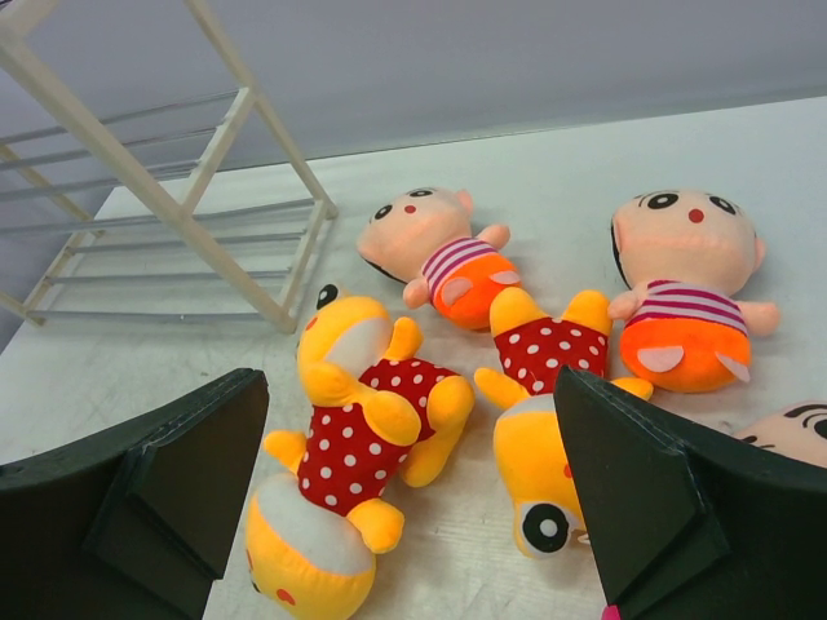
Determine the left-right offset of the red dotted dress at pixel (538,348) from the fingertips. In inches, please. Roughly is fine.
right 4 in
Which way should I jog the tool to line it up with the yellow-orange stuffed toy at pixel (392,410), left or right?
left
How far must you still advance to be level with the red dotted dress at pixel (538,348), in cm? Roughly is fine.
approximately 15 cm
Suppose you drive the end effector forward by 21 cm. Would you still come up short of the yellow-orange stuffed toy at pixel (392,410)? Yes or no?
no
